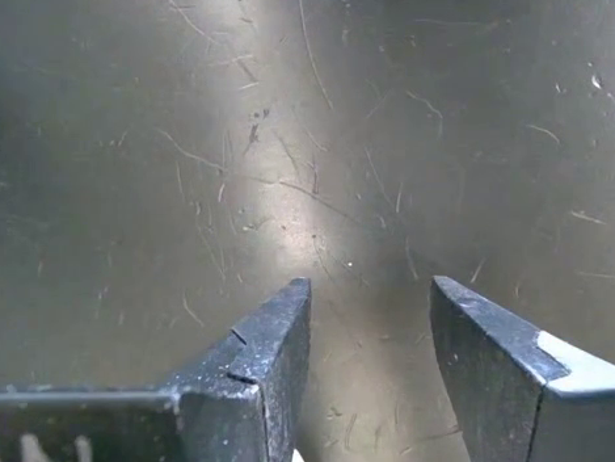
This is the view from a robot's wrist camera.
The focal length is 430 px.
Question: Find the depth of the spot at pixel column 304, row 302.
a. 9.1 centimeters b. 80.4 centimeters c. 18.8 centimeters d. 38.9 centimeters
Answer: a. 9.1 centimeters

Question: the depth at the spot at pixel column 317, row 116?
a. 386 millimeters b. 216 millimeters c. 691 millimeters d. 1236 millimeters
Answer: b. 216 millimeters

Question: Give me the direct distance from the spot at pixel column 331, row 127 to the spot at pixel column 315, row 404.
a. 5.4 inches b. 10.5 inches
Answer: a. 5.4 inches

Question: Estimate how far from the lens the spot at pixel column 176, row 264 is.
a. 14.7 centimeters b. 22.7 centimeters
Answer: b. 22.7 centimeters

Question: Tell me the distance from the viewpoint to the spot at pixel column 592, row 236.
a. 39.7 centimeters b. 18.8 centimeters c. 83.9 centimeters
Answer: b. 18.8 centimeters

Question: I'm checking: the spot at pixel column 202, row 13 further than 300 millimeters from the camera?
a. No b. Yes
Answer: a. No

